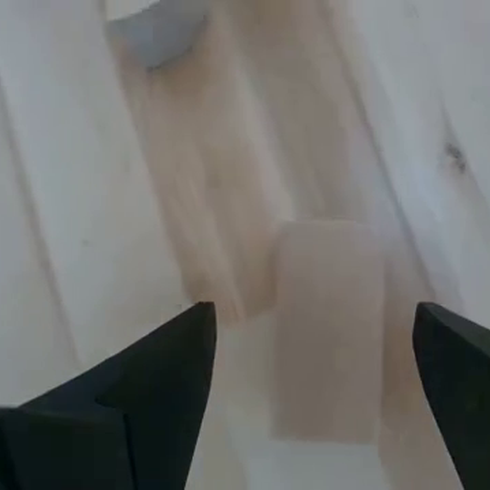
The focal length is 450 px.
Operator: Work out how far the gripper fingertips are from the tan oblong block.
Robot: approximately 3.5 centimeters
